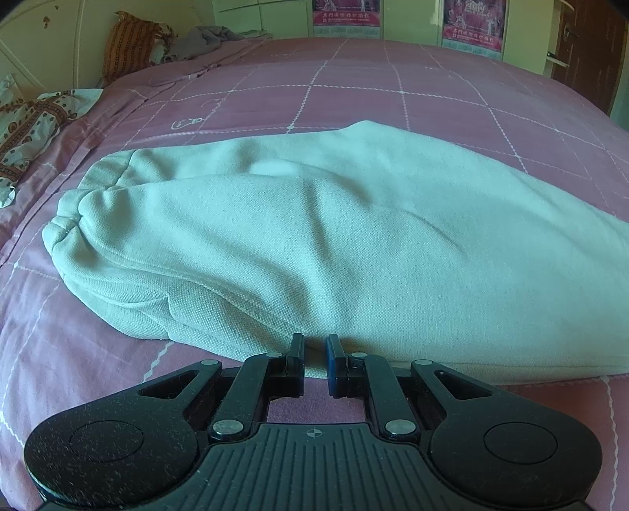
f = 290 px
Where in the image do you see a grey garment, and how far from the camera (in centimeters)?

(205, 39), 79.8 cm

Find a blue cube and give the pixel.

not in this picture

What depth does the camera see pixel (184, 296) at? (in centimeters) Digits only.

15.5

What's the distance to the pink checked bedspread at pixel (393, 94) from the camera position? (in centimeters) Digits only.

38.7

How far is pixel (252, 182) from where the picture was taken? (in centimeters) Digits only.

21.3

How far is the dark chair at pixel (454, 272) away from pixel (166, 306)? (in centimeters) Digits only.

not visible

